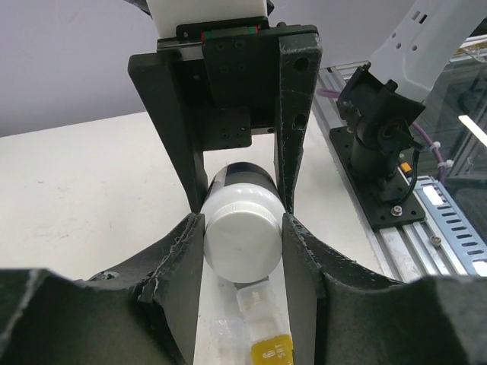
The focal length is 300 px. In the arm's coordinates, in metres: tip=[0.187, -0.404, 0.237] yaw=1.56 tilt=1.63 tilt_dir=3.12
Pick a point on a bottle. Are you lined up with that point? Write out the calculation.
Bottle: at (242, 209)
Spot straight below the gripper: (244, 221)
Error right in the image ≈ 0.001 m
Error up in the image ≈ -0.001 m
Image right, in the arm's axes = (cos(yaw), sin(yaw)) = (cos(1.56), sin(1.56)) = (0.011, 1.000)
Image up, in the arm's axes = (-sin(yaw), cos(yaw)) = (-1.000, 0.011)
Move = error right × image right + error up × image up = 0.001 × (0.011, 1.000) + (-0.001) × (-1.000, 0.011) = (0.001, 0.001) m
Target = tip + move = (0.187, -0.404) + (0.001, 0.001) = (0.188, -0.403) m
Distance to move = √(0.001² + 0.001²) = 0.001 m
Lined up (within 0.02 m)? 0.001 < 0.02, so yes
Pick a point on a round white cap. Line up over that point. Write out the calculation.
Round white cap: at (242, 236)
Spot straight below the gripper: (244, 221)
Error right in the image ≈ 0.000 m
Error up in the image ≈ -0.009 m
Image right, in the arm's axes = (cos(yaw), sin(yaw)) = (cos(1.56), sin(1.56)) = (0.011, 1.000)
Image up, in the arm's axes = (-sin(yaw), cos(yaw)) = (-1.000, 0.011)
Move = error right × image right + error up × image up = 0.000 × (0.011, 1.000) + (-0.009) × (-1.000, 0.011) = (0.009, 0.000) m
Target = tip + move = (0.187, -0.404) + (0.009, 0.000) = (0.196, -0.404) m
Distance to move = √(0.009² + 0.000²) = 0.009 m
Lined up already (within 0.02 m)? 0.009 < 0.02, so yes
